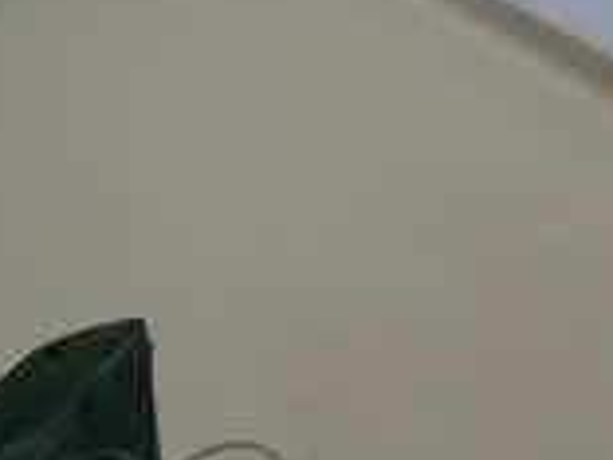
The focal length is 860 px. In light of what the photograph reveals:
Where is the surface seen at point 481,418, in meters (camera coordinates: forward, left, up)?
(0.197, -0.042, -0.045)

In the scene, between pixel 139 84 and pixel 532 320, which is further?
pixel 139 84

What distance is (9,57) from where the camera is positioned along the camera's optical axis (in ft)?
1.014

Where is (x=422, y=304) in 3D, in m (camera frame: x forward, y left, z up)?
(0.221, -0.031, -0.020)

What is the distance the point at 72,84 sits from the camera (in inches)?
11.68

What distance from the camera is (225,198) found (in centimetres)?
25.4

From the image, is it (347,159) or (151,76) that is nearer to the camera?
(347,159)

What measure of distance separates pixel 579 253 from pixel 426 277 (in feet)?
0.140

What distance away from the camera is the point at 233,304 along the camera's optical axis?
0.228 metres

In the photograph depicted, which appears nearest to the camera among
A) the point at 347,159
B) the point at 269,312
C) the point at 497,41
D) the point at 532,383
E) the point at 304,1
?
the point at 532,383

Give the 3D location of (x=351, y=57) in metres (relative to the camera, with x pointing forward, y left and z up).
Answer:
(0.292, -0.016, 0.057)

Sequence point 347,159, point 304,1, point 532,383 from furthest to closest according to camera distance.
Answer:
point 304,1 > point 347,159 > point 532,383

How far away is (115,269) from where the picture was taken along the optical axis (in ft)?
0.788

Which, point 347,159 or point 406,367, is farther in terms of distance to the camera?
point 347,159

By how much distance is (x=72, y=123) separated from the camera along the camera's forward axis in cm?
28.3

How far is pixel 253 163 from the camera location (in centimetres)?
26.3

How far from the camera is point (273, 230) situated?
244 millimetres

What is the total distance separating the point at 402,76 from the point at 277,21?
2.11 inches

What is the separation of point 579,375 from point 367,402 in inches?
2.08

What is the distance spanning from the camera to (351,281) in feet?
0.751

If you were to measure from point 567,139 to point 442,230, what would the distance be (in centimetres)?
5.3

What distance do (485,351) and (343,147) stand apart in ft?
0.274

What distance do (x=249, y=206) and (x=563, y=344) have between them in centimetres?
9.8
